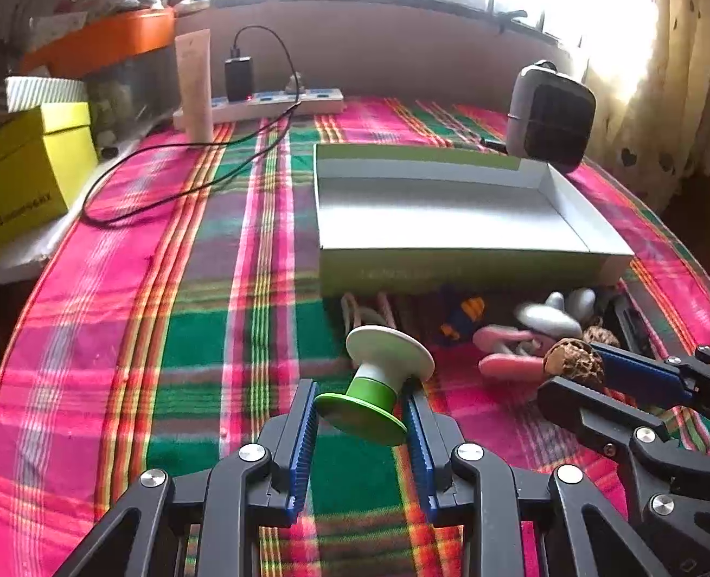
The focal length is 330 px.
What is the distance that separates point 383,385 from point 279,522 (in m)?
0.06

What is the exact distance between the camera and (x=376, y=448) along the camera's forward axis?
13.3 cm

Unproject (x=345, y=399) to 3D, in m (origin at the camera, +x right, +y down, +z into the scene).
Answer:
(-0.003, 0.032, 0.093)

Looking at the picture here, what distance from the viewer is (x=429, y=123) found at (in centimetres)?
44.4

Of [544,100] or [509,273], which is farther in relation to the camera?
[544,100]

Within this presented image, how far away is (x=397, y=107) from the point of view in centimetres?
49.8

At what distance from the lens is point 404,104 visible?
20.32 inches

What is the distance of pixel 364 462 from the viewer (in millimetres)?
129

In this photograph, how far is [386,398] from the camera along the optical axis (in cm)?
10.2

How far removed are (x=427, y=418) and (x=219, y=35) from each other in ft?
2.28

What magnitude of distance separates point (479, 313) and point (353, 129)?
0.32m

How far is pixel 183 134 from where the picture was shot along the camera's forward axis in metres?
0.39

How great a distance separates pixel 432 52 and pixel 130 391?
718 millimetres

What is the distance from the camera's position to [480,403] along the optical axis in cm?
14.9

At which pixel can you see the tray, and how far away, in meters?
(467, 260), 0.179 meters

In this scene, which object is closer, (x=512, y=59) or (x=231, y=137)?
(x=231, y=137)

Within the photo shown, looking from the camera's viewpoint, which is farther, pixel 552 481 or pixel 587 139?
pixel 587 139

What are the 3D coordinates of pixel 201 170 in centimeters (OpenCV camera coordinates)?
(-15.6, -12.1, 30.1)

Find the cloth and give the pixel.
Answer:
(141,369)
